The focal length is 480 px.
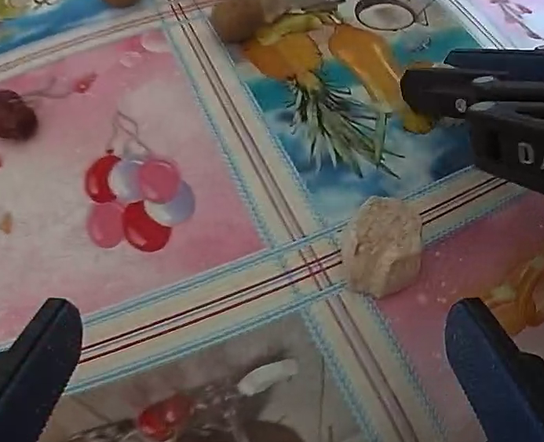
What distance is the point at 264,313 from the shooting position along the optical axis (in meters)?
0.15

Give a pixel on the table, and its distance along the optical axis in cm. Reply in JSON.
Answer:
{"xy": [189, 158], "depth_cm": 17.5}

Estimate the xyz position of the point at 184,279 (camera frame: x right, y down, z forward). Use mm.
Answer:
(-28, 19, 151)

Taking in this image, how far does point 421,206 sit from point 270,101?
73 millimetres

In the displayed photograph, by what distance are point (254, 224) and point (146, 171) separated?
4.5 centimetres

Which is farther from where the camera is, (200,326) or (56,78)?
(56,78)

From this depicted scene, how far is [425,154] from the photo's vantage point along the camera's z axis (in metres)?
0.18

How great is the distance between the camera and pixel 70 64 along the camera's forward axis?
20.0cm

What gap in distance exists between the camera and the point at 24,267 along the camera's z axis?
15.1 centimetres

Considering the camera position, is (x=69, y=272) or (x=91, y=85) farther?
(x=91, y=85)

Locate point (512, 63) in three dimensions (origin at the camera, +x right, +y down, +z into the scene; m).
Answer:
(0.094, -0.059, 0.164)

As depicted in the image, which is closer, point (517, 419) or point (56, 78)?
point (517, 419)

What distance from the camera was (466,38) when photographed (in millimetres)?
219

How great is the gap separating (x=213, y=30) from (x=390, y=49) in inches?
3.29

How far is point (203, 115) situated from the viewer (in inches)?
7.33

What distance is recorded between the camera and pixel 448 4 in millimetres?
232

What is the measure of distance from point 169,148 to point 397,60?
110 millimetres

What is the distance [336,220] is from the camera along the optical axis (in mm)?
163
